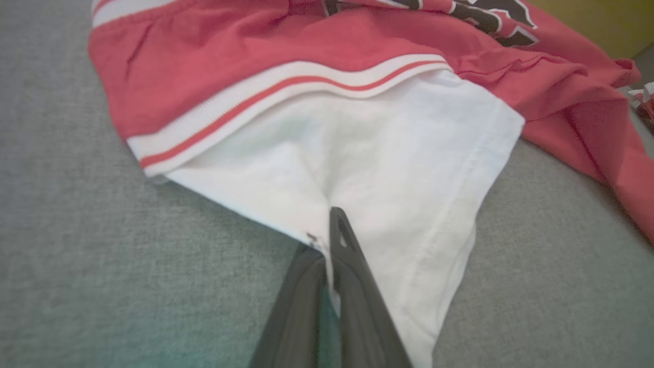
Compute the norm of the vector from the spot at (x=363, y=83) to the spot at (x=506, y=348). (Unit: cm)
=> about 14cm
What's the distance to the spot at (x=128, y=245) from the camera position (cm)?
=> about 8cm
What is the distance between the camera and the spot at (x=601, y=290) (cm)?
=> about 14cm
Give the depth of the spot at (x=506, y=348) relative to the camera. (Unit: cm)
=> about 11cm
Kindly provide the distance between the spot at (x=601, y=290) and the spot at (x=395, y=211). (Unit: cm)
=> about 15cm
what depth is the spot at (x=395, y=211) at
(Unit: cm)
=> about 11cm
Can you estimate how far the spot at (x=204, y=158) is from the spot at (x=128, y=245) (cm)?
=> about 4cm
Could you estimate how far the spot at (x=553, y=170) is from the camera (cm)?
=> about 17cm
